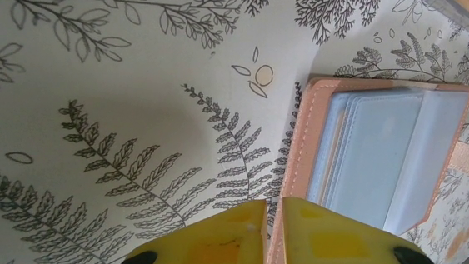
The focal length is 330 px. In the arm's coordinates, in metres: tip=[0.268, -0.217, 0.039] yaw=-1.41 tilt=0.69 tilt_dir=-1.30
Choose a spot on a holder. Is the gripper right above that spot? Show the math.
Holder: at (383, 145)
Where the gripper would land: (228, 174)
Offset right in the image ≈ 0.075 m
Offset up in the image ≈ -0.011 m (measured parallel to the ground, though from here the point appears above the landing spot)
Image right, in the arm's axes = (cos(yaw), sin(yaw)) = (cos(-1.41), sin(-1.41)) = (0.160, -0.987)
Image up, in the arm's axes = (-sin(yaw), cos(yaw)) = (0.987, 0.160)
Move = offset right * image right + offset up * image up = 0.075 * (0.160, -0.987) + (-0.011) * (0.987, 0.160) = (0.001, -0.076) m
Goal = tip + move = (0.268, -0.217) + (0.001, -0.076) = (0.269, -0.293) m
Length of the move = sqrt(0.001^2 + (-0.076)^2) = 0.076 m
Lined up (within 0.02 m)? 0.076 >= 0.02, so no
